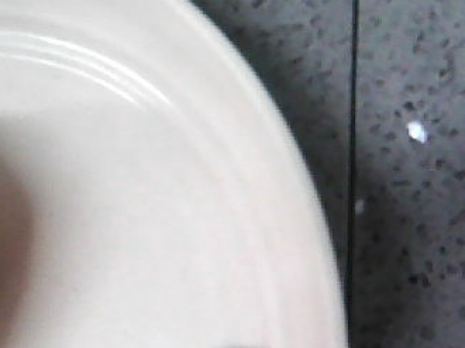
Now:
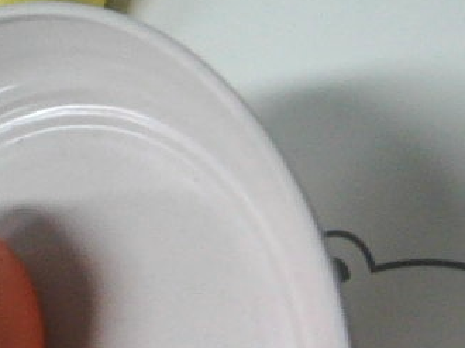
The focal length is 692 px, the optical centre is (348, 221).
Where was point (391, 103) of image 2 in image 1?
out of view
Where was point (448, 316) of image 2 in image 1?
out of view
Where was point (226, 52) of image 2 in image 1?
out of view
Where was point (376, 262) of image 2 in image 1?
out of view
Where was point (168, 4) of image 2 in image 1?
out of view
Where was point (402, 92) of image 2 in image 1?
out of view
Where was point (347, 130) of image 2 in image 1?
out of view
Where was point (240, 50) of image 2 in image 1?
out of view
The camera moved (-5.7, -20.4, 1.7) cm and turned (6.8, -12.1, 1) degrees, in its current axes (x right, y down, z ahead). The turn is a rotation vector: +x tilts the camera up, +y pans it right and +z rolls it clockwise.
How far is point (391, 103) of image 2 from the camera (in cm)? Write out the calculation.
Match in image 1: out of view, so can't triangulate
Estimated depth ≈ 25.3 cm
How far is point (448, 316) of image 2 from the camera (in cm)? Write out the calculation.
Match in image 1: out of view, so can't triangulate
Estimated depth ≈ 21.7 cm
